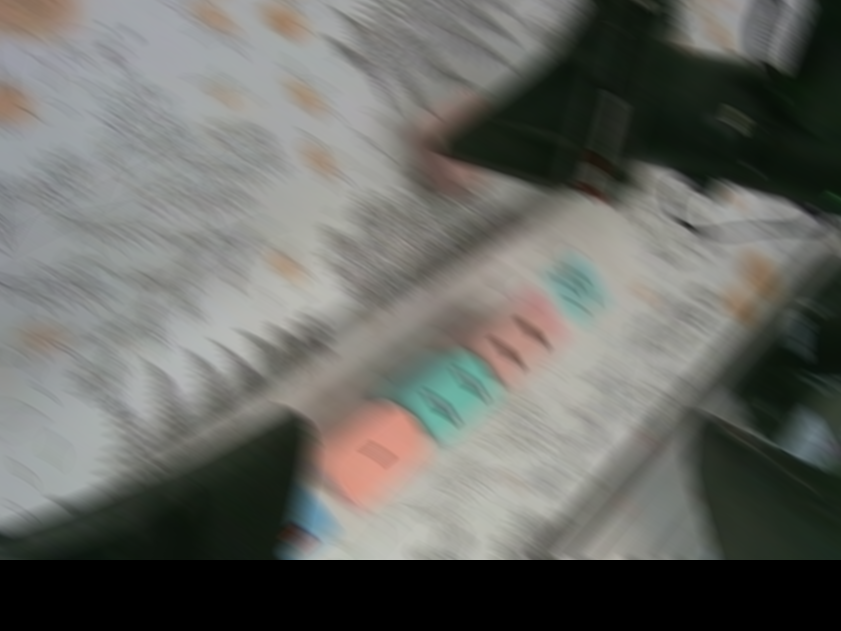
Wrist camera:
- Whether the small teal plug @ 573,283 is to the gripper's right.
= yes
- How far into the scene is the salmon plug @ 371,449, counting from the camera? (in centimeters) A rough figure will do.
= 26
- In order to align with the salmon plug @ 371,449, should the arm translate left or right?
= left
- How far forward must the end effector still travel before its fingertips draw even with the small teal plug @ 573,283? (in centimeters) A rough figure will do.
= 19
